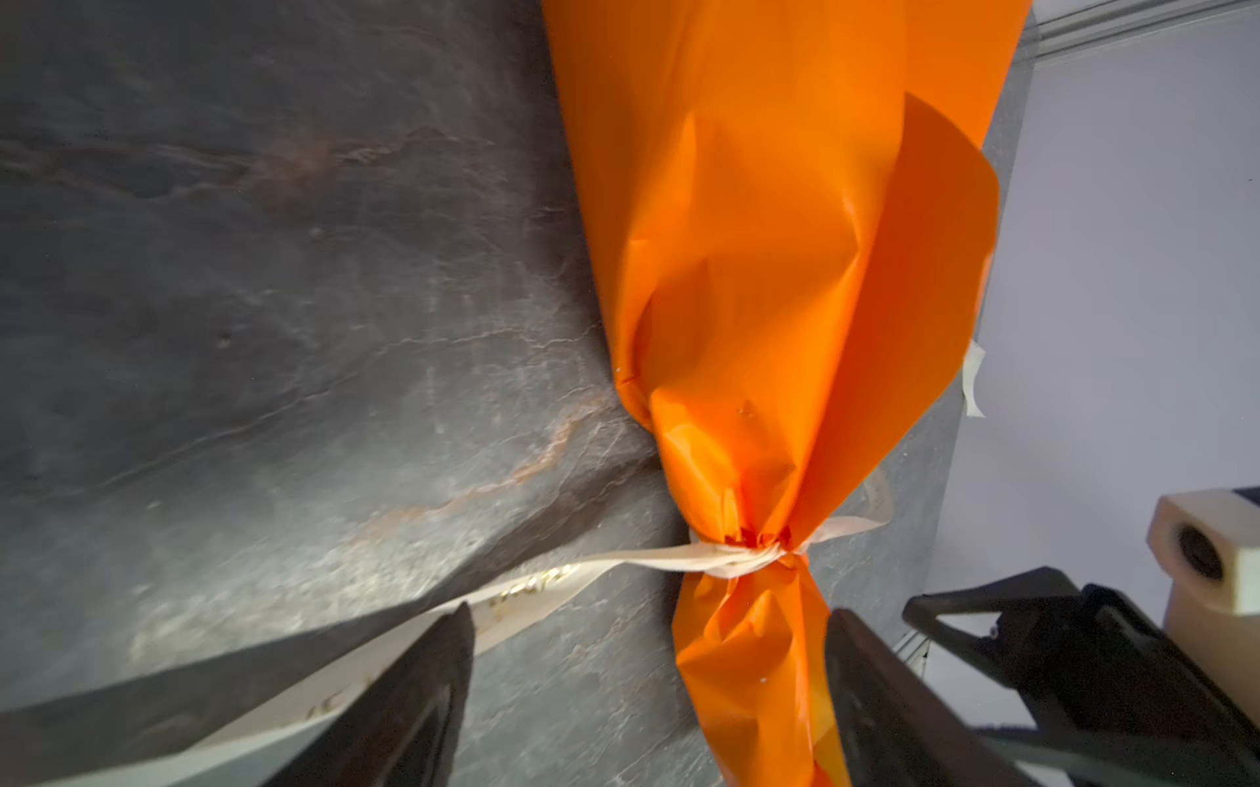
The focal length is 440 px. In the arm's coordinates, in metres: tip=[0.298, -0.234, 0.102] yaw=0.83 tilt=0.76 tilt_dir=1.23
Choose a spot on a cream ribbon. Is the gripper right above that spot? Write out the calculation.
Cream ribbon: at (509, 605)
Spot straight below the gripper: (469, 501)
Gap right in the image ≈ 0.012 m
Gap up in the image ≈ -0.044 m
Image right, in the arm's axes = (cos(yaw), sin(yaw)) = (cos(0.83), sin(0.83)) = (0.675, 0.738)
Image up, in the arm's axes = (-sin(yaw), cos(yaw)) = (-0.738, 0.675)
Move = gap right × image right + gap up × image up = 0.012 × (0.675, 0.738) + (-0.044) × (-0.738, 0.675) = (0.041, -0.021) m
New position = tip + move = (0.298, -0.234) + (0.041, -0.021) = (0.339, -0.255) m
Length of the move = √(0.041² + (-0.021)²) = 0.046 m
Lined up (within 0.02 m)? 0.046 ≥ 0.02, so no
